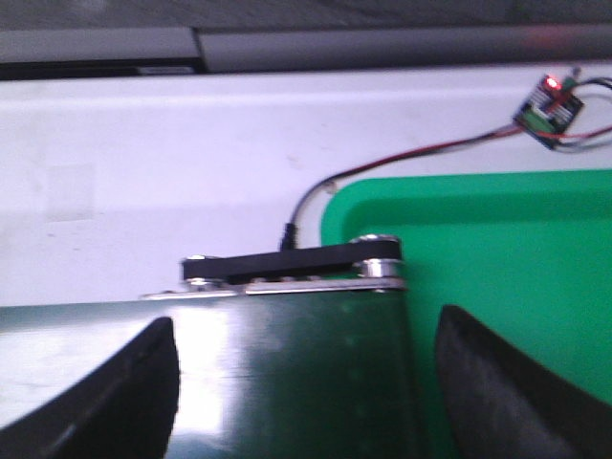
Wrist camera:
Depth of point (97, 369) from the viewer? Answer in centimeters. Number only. 8.7
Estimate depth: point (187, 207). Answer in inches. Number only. 12.2
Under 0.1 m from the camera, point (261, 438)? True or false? False
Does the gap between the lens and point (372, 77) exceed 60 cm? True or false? False
